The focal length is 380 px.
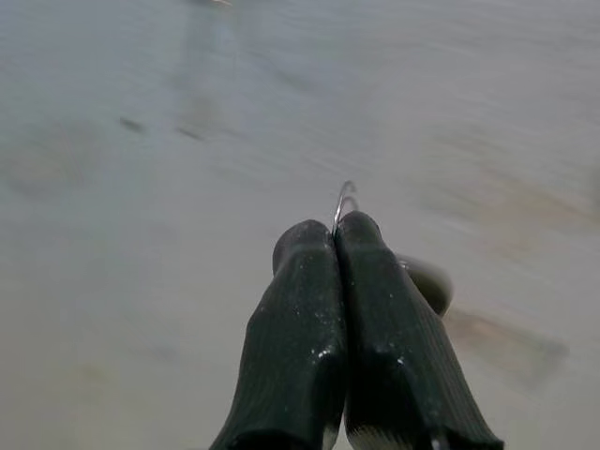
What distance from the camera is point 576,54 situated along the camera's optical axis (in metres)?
0.200

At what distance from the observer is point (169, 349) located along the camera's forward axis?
0.329m

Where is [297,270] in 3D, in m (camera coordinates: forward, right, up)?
(0.070, 0.000, -0.009)

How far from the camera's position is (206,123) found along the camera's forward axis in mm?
241

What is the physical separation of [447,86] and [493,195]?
7.6 cm

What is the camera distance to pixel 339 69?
0.724 feet

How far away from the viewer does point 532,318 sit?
10.73 inches

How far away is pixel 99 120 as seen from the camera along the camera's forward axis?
0.247 meters

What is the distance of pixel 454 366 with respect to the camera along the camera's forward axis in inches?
2.35

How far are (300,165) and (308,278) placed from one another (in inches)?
7.28

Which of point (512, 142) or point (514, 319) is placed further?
point (514, 319)

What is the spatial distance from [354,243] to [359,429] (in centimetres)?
3.5

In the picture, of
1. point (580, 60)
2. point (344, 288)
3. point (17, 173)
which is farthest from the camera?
point (17, 173)

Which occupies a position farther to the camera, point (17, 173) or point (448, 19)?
point (17, 173)

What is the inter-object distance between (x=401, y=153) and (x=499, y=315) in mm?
143

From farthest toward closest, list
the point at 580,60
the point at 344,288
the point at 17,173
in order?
the point at 17,173
the point at 580,60
the point at 344,288

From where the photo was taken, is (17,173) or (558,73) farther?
(17,173)

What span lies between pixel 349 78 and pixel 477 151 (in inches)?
3.52

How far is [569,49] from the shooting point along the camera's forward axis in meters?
0.200

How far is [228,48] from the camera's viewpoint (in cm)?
22.1

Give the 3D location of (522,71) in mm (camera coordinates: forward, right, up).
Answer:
(207, 123, 81)

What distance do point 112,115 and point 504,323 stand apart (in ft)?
1.012

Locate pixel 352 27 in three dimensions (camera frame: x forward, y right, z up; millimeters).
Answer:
(210, 30, 106)
